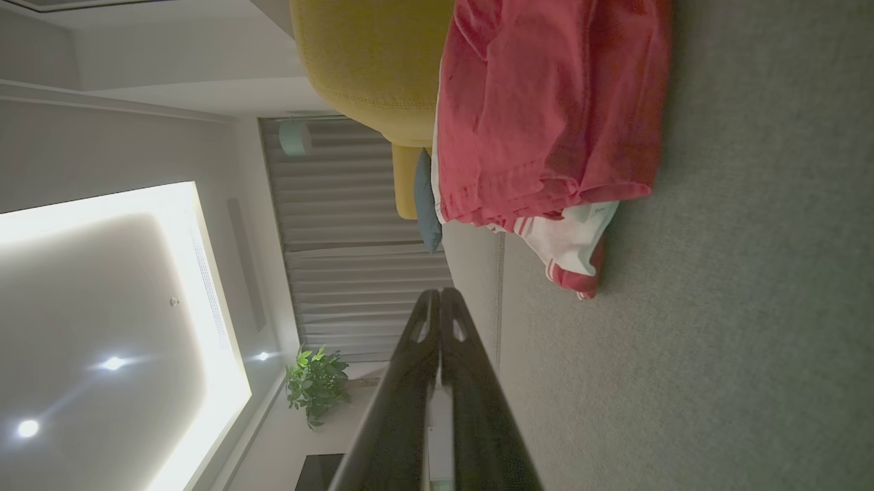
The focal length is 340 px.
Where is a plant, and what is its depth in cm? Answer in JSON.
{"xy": [317, 379], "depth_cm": 352.8}
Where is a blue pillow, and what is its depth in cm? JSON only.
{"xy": [429, 229], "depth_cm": 184.6}
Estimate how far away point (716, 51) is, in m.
0.120
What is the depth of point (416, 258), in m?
4.046
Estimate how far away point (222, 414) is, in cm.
303.3
